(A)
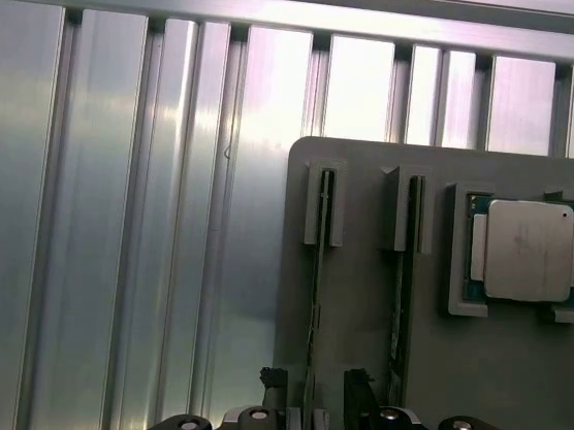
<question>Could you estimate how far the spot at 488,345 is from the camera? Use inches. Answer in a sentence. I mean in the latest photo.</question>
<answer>From where the picture was taken, the spot at 488,345 is about 7.1 in away.</answer>
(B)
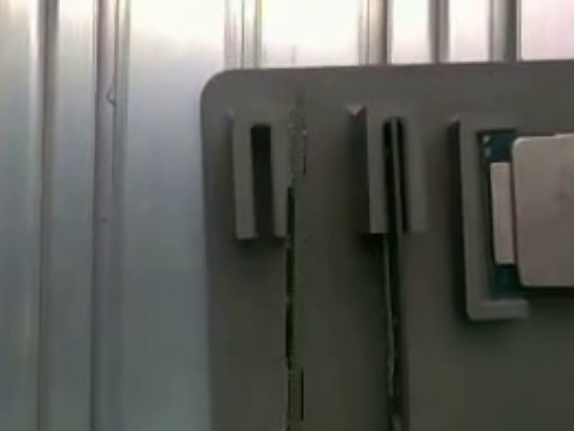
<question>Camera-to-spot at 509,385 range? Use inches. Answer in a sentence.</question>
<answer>The spot at 509,385 is at a depth of 10.2 in.</answer>
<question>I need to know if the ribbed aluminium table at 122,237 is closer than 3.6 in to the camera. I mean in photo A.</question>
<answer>Nope.</answer>
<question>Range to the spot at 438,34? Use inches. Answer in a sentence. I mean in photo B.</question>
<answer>Measured from the camera, the spot at 438,34 is 10.5 in away.</answer>
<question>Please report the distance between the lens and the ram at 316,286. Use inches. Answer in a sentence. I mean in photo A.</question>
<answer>From where the picture was taken, the ram at 316,286 is about 6.6 in away.</answer>
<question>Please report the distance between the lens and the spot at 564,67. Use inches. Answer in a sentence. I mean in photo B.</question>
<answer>The estimated depth of the spot at 564,67 from the camera is 10.4 in.</answer>
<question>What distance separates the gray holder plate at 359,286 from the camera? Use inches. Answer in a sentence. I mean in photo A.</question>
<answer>From the lens, the gray holder plate at 359,286 is about 7.2 in away.</answer>
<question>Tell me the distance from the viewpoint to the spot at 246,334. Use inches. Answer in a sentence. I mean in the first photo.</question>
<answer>The camera is separated from the spot at 246,334 by 7.3 in.</answer>
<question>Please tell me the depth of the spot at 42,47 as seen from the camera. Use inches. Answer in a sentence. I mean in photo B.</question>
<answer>The spot at 42,47 lies at roughly 10.2 in from the camera.</answer>
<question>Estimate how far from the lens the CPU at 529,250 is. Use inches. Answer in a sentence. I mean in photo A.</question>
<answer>The z-distance from the camera to the CPU at 529,250 is 6.7 in.</answer>
